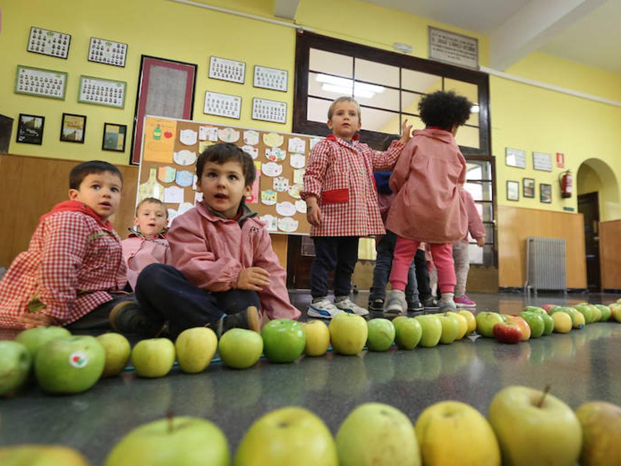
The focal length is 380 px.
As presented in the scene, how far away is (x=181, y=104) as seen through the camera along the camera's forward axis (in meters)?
5.08

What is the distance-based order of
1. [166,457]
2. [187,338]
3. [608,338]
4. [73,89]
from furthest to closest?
[73,89]
[608,338]
[187,338]
[166,457]

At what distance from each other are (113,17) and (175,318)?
16.7ft

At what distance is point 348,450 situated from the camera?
0.49 metres

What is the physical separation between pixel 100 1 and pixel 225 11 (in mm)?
1539

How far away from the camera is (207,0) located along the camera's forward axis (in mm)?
5322

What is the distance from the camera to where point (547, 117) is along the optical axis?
278 inches

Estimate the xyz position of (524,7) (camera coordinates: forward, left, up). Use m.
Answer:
(5.93, -3.41, 3.59)

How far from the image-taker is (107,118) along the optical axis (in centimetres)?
486

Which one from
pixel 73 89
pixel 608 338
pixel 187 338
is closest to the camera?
pixel 187 338

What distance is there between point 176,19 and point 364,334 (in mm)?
5433

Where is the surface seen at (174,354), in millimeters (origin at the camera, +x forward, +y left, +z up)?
(1079, 383, -346)

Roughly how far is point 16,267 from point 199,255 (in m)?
0.84

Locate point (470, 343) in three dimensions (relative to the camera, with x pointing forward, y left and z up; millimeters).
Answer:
(1558, -678, -472)

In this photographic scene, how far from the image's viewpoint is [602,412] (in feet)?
1.80

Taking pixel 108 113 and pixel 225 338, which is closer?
pixel 225 338

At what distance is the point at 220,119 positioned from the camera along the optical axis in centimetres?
519

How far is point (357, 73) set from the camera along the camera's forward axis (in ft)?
19.5

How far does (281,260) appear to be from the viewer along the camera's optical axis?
4813mm

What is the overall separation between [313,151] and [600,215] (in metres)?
8.00

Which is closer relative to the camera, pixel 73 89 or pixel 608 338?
pixel 608 338

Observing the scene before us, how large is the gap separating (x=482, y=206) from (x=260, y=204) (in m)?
3.75
